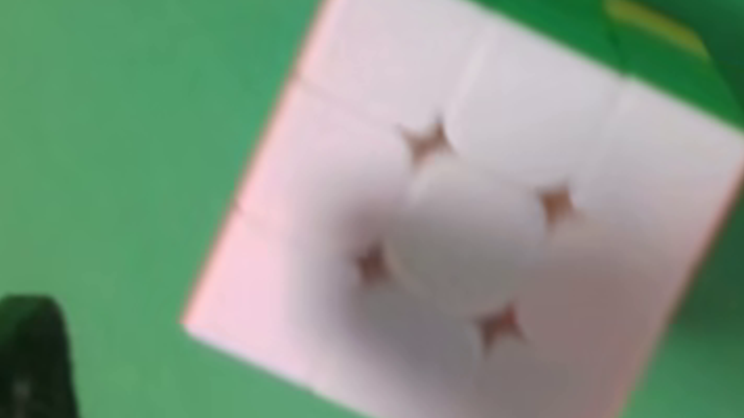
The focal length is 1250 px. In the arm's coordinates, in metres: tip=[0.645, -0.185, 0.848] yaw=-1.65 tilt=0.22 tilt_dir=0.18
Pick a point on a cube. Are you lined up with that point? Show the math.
Cube: pixel (473, 214)
Going straight down, the gripper lands at: (551, 224)
Error right in the picture ≈ -0.009 m
Error up in the picture ≈ 0.001 m
Picture right, in the arm's axes = (cos(yaw), sin(yaw)) = (cos(-1.65), sin(-1.65)) = (-0.079, -0.997)
Picture up, in the arm's axes = (-sin(yaw), cos(yaw)) = (0.997, -0.079)
Move = error right * picture right + error up * picture up = -0.009 * (-0.079, -0.997) + 0.001 * (0.997, -0.079) = (0.002, 0.009) m
New position = tip + move = (0.645, -0.185) + (0.002, 0.009) = (0.647, -0.176) m
Length of the move = sqrt(0.002^2 + 0.009^2) = 0.009 m
Lined up (within 0.02 m)? 0.009 < 0.02, so yes
